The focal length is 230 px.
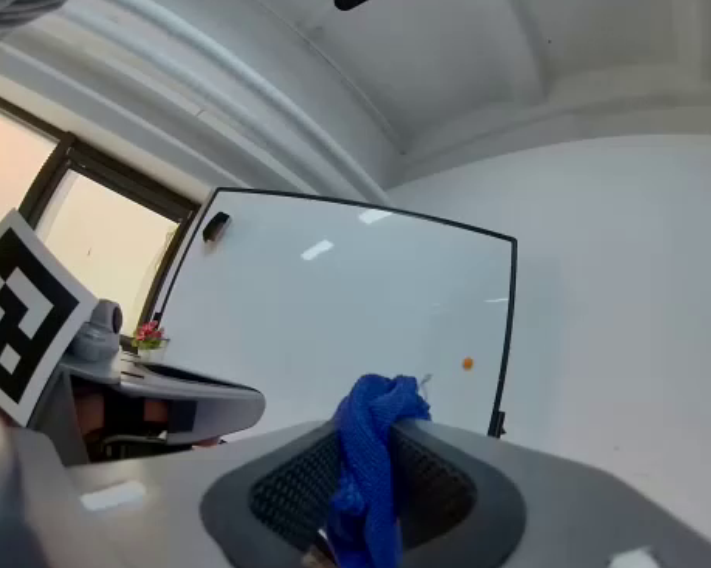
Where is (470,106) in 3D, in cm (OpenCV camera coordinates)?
(92.5, -148.9, 158.4)

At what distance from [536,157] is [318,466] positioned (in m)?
1.658

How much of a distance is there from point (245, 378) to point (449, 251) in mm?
779

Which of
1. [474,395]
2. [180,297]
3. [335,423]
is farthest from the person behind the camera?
[180,297]

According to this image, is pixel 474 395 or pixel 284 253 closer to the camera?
pixel 474 395

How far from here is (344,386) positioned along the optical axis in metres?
0.636

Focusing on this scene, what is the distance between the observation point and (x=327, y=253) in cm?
78.1

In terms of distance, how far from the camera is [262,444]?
69 millimetres

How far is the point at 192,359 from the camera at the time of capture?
2.297 feet

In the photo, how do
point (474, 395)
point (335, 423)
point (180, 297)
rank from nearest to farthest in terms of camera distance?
1. point (335, 423)
2. point (474, 395)
3. point (180, 297)

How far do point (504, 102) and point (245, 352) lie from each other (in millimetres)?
2445

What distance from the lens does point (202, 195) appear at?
1.134 m

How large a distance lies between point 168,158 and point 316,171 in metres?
0.731

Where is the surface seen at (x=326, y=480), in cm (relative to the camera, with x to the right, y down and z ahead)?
(-1.3, 8.2, 7.9)

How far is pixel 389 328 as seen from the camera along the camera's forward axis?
2.233 feet

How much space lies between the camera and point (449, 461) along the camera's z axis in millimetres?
57

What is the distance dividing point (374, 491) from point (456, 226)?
82.8 centimetres

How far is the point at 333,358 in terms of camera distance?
0.666 metres

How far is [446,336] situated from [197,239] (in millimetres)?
1007

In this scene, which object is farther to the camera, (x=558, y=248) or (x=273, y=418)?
(x=558, y=248)

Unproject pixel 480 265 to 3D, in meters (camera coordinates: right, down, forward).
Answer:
(0.414, -0.066, 0.721)

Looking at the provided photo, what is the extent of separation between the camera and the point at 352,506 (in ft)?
0.252
